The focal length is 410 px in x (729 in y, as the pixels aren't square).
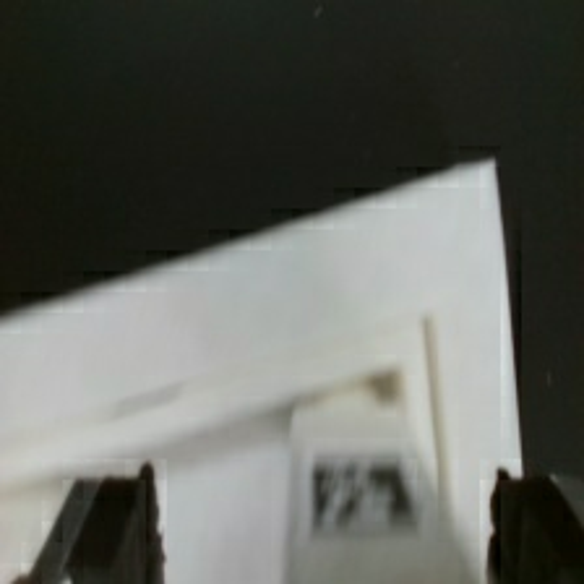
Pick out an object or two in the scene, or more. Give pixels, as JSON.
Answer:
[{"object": "tagged leg", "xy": [366, 483]}]

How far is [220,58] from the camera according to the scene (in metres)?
0.139

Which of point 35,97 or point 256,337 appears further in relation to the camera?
point 35,97

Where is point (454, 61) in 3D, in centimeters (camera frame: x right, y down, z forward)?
(5.2, -4.2, 13.6)

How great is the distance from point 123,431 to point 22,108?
3.02 inches

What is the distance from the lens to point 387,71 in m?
0.137

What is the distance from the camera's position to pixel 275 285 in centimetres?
11.6

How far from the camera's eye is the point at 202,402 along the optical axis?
11.9cm

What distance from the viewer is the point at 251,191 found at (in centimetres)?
14.2

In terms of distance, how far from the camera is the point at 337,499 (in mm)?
93

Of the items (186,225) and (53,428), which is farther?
(186,225)

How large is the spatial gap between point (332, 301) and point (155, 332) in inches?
2.01

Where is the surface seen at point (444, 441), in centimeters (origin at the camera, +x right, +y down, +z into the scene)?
(4.2, 2.5, 11.8)

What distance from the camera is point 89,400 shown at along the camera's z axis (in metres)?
0.121

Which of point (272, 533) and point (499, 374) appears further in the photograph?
point (272, 533)

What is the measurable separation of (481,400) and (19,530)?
0.158 meters

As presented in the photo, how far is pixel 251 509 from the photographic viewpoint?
0.149 m

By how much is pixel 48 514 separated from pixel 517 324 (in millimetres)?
170
